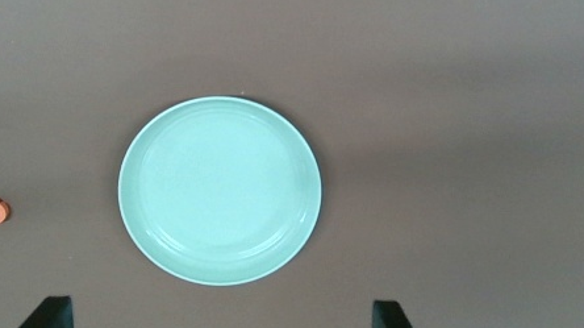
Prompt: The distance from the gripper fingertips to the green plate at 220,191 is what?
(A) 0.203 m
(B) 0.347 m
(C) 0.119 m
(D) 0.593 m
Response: B

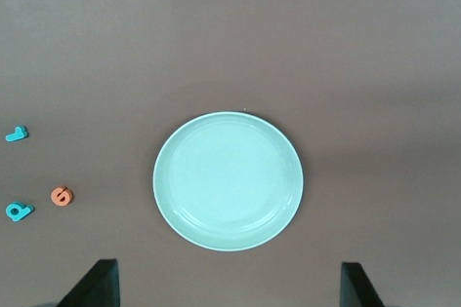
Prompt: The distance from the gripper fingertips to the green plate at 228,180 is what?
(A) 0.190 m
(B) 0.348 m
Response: B

